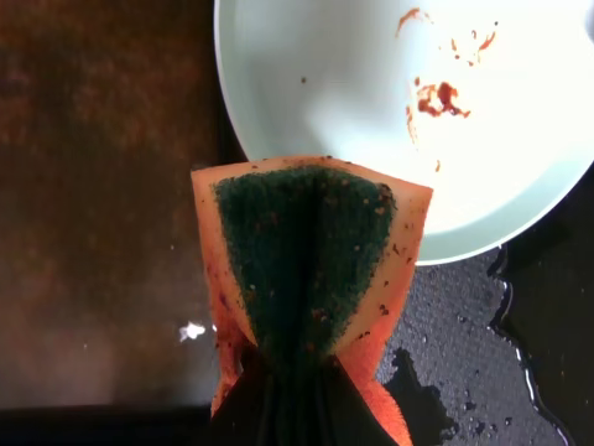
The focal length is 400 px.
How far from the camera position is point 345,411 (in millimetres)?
62

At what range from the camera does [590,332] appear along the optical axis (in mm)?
218

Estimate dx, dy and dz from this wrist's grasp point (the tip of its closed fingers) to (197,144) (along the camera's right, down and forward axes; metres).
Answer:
(-0.046, -0.071, 0.095)

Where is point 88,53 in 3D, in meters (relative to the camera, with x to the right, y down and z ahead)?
(-0.095, -0.077, 0.181)

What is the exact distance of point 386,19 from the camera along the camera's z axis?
17.9cm

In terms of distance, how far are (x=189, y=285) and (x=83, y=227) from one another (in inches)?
2.28

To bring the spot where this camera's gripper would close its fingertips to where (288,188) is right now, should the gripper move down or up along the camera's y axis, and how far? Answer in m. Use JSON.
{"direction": "up", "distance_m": 0.041}

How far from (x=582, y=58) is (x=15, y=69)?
259 millimetres

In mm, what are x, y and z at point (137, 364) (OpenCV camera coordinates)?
(-81, 72, 203)

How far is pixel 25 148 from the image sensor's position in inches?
7.29

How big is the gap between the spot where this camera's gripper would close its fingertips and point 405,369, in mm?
139

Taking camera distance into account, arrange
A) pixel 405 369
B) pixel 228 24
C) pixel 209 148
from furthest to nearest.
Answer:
pixel 405 369
pixel 209 148
pixel 228 24

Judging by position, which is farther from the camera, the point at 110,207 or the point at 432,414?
the point at 432,414

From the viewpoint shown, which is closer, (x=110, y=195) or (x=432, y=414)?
(x=110, y=195)

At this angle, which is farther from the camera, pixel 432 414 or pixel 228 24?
pixel 432 414

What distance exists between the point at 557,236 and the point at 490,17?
0.114m

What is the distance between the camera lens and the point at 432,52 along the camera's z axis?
0.184 meters

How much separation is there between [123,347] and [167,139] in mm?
107

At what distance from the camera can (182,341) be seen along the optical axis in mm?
203

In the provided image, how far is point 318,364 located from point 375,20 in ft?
0.521

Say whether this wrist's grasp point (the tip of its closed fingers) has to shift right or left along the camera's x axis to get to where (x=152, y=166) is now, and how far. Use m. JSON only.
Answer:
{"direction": "left", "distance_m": 0.067}

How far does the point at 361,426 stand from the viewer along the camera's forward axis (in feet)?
0.191

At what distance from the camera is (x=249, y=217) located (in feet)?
0.275

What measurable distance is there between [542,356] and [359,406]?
0.202m

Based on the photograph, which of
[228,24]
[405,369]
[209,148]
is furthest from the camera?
[405,369]

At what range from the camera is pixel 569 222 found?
208 mm

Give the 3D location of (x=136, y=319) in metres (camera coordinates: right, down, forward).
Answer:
(-0.080, 0.048, 0.200)
